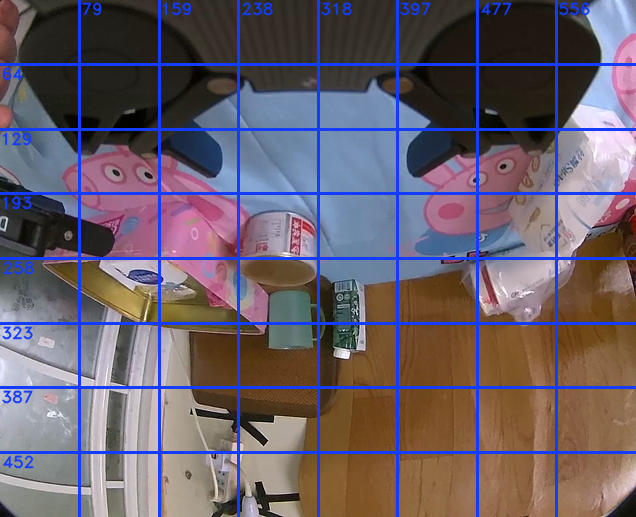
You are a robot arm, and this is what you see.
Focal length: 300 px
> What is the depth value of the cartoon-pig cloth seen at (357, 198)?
291 mm.
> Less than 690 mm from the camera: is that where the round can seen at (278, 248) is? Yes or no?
Yes.
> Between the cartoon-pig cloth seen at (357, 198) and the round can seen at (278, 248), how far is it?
94 mm.
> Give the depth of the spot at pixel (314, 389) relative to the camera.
495 mm.
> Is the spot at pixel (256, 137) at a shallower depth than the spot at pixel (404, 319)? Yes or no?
Yes.
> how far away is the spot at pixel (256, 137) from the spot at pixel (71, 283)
435 mm.
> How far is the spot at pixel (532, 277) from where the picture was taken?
329 mm.
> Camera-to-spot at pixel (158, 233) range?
284 mm.
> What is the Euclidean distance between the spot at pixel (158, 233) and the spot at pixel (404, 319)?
426 mm.
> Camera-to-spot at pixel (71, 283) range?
389 mm.
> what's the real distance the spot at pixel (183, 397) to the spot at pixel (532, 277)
770 mm.
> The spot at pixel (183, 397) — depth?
623 mm.
